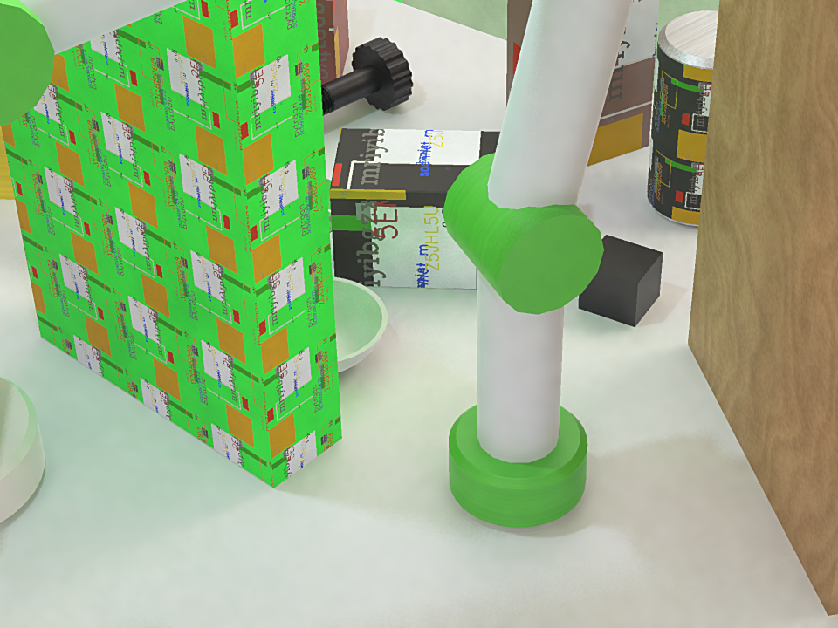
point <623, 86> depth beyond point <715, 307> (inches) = 7.2
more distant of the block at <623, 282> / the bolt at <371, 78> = bolt
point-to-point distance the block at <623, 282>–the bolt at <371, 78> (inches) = 10.9
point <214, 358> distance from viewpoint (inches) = 37.6
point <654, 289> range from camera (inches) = 42.9
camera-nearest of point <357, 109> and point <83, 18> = point <83, 18>
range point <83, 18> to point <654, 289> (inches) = 18.5
